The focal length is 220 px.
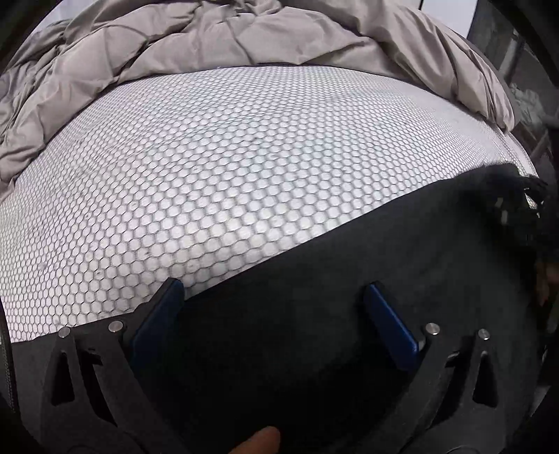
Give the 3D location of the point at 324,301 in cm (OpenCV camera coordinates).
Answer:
(2.7, 4.4, 10.9)

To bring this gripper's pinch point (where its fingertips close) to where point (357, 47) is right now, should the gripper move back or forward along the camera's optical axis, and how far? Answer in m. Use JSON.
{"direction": "forward", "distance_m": 0.177}

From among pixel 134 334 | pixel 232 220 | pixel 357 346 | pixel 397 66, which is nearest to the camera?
pixel 134 334

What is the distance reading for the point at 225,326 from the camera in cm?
10.1

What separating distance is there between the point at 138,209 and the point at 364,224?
160 mm

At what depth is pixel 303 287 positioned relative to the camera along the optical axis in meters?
0.114

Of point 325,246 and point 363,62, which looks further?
point 363,62

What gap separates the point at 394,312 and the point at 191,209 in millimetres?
132

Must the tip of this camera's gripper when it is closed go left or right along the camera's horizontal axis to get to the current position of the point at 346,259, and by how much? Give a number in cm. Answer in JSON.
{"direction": "right", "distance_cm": 4.4}

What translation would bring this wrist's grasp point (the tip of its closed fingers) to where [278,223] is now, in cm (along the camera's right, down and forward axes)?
(0.3, -3.4, 0.5)

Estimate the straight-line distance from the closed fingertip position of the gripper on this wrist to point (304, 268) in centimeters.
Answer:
2.2

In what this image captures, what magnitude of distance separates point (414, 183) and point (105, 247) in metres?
0.261

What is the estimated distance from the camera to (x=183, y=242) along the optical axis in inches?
4.85

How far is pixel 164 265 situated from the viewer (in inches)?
4.51

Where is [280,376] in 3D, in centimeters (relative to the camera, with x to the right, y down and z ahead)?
(0.3, 7.7, 8.6)

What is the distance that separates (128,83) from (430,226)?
1.608 ft

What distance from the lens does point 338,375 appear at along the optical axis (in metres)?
0.085

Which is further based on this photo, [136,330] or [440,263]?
[440,263]

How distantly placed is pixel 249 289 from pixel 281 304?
0.019 metres

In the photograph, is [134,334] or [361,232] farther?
[361,232]

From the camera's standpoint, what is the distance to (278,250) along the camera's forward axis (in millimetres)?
128

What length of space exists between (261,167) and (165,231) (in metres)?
0.085

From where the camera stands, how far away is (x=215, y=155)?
0.164 metres

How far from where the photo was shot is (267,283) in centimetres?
11.5

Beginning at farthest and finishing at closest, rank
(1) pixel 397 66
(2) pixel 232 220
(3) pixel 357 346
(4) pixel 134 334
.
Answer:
(1) pixel 397 66
(2) pixel 232 220
(3) pixel 357 346
(4) pixel 134 334

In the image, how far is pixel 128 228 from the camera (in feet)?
0.402

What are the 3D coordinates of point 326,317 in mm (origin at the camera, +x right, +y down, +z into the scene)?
(28, 51, 103)
